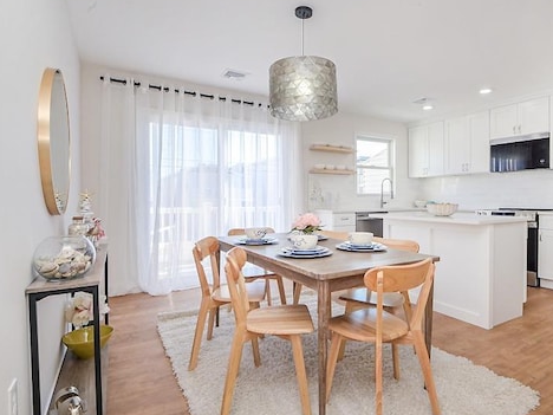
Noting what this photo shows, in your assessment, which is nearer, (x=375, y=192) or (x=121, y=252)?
(x=121, y=252)

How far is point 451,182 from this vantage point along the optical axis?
222 inches

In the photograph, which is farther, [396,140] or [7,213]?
[396,140]

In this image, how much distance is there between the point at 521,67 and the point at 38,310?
448 cm

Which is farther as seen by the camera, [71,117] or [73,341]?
[71,117]

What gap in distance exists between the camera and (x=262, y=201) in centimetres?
467

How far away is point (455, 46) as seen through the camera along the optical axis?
3.00 m

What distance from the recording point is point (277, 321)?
5.93ft

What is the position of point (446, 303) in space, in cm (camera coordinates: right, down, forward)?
(159, 89, 308)

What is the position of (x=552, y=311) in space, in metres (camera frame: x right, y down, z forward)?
(2.68, 1.01, 3.09)

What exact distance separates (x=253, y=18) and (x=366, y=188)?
3746 millimetres

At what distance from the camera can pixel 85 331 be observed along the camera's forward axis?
2.33 metres

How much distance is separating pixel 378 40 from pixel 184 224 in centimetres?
289

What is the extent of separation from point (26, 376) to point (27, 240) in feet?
1.70

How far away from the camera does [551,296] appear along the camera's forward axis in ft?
11.8

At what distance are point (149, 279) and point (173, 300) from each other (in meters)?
0.46

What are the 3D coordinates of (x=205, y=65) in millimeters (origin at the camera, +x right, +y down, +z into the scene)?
(-735, -1501, 3743)

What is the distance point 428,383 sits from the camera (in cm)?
163

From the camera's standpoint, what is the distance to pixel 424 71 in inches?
143

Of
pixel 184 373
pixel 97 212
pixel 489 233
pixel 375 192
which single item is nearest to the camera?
pixel 184 373

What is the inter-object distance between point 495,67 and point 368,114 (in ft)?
7.45

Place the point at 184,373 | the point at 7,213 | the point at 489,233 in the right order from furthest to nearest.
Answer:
the point at 489,233 → the point at 184,373 → the point at 7,213

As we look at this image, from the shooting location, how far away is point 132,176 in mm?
4015
